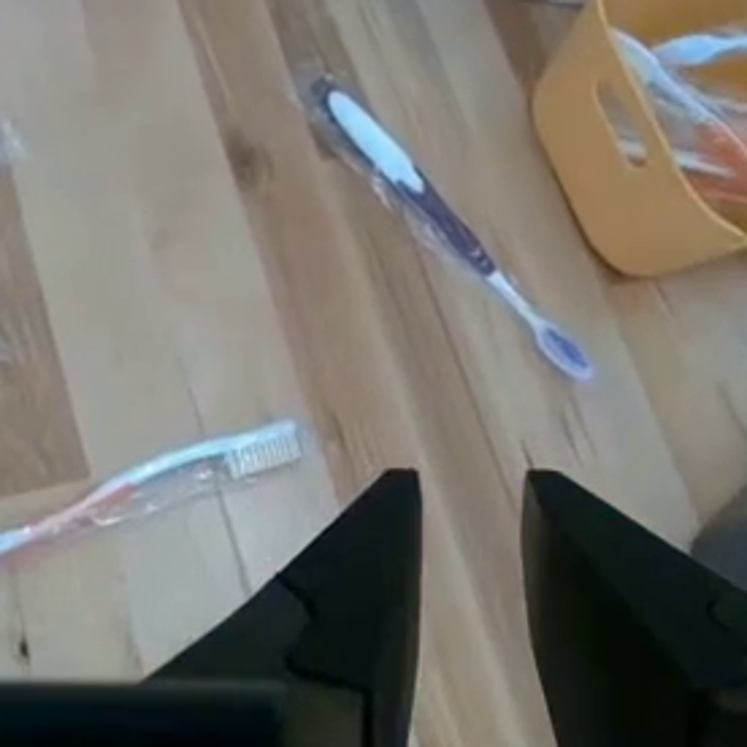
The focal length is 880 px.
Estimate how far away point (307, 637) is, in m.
0.064
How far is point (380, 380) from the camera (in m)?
0.370
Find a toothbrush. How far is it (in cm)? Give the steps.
Pixel: (385, 161)
Opposite edges: (314, 83), (582, 380)
Apparent size = √((582 - 314)² + (380 - 83)²) = 400 px
Actual size ≈ 18.9 cm
Depth = focal length · actual size / apparent size = 880 · 18.9 / 400 = 41.6 cm
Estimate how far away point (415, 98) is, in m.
0.435
